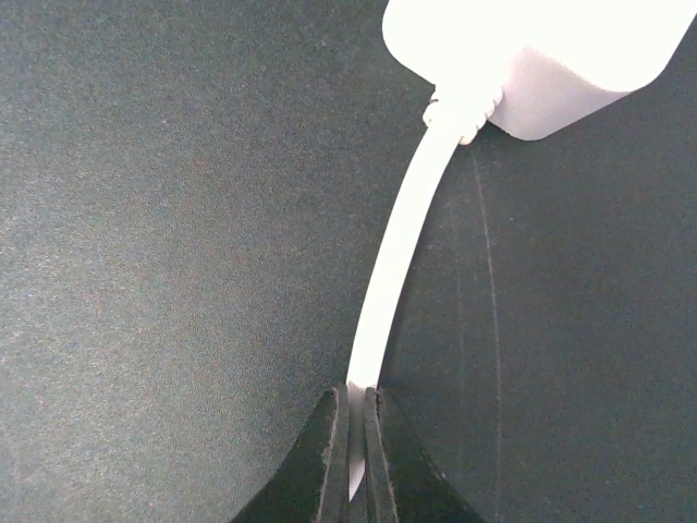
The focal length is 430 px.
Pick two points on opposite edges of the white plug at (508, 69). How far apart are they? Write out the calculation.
Physical span ≈ 4.8 cm
Opposite edges: (413, 69), (662, 69)
Span in the image = 662 − 413 = 249 px
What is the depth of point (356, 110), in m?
0.099
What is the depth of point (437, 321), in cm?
10.4
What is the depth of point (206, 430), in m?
0.100
